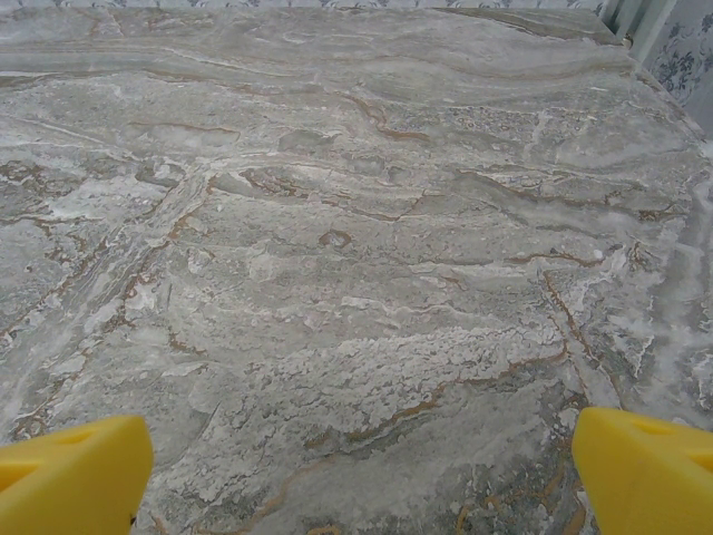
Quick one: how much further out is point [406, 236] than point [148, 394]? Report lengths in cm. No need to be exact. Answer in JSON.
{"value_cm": 5}
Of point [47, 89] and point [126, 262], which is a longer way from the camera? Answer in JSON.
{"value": "point [47, 89]"}
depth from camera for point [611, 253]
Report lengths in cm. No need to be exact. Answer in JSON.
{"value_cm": 21}
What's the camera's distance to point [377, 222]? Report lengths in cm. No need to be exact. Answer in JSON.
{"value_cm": 21}
